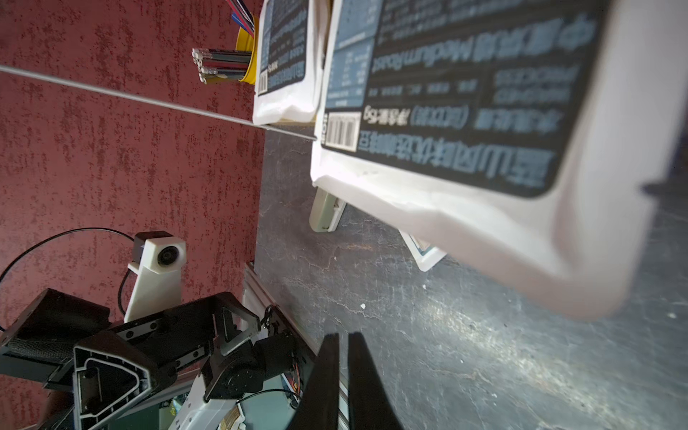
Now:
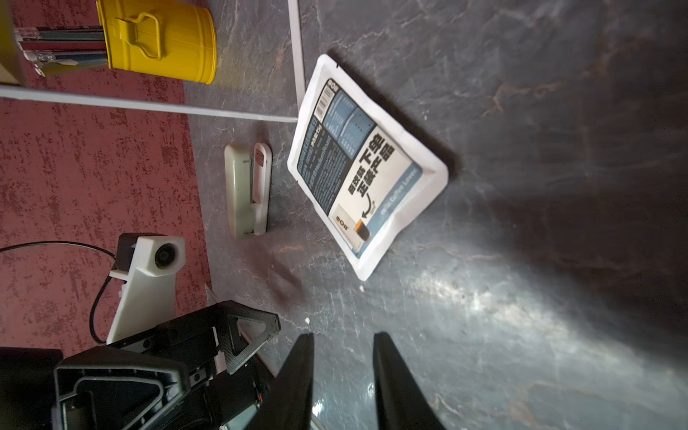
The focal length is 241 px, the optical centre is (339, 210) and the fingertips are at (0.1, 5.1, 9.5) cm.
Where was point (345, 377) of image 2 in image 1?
[392, 353]
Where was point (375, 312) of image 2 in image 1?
[432, 305]
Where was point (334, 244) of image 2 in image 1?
[405, 251]
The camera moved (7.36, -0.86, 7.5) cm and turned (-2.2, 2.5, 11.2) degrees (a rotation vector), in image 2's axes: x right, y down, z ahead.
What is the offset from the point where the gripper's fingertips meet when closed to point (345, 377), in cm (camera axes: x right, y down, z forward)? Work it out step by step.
Same point in image 1: (392, 353)
Lens distortion: small
Corrected for the turn = (392, 353) rotated by (2.2, -2.5, -11.2) degrees = (405, 328)
Parallax in x = 405 - 345 = 60 px
Pixels from centre = 405 - 339 = 66 px
Depth = (focal length · move right - pixels from centre · move ahead) / parallax = (241 · 7.36 - 66 · 7.5) / 60 = (1773.76 - 495) / 60 = 1278.76 / 60 = 21.3 cm
Right of the camera ≈ 0.5 cm
Down from the camera ≈ 13.8 cm
From the fingertips = (right, down, depth) - fingertips = (0.5, 13.8, 21.3) - (0.1, 5.1, 9.5) = (0.4, 8.7, 11.8) cm
Is that point where the fingertips would close? no
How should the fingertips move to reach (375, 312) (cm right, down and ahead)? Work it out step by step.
Same point in image 1: (432, 305)
Lens distortion: small
Corrected for the turn = (432, 305) rotated by (2.2, -2.5, -11.2) degrees = (434, 275)
Parallax in x = 434 - 375 = 59 px
Pixels from centre = 434 - 339 = 95 px
Depth = (focal length · move right - pixels from centre · move ahead) / parallax = (241 · 7.36 - 95 · 7.5) / 59 = (1773.76 - 712.5) / 59 = 1061.26 / 59 = 18.0 cm
Right of the camera ≈ 2.7 cm
Down from the camera ≈ 7.1 cm
From the fingertips = (right, down, depth) - fingertips = (2.7, 7.1, 18.0) - (0.1, 5.1, 9.5) = (2.6, 2.0, 8.5) cm
Is that point where the fingertips would close? no
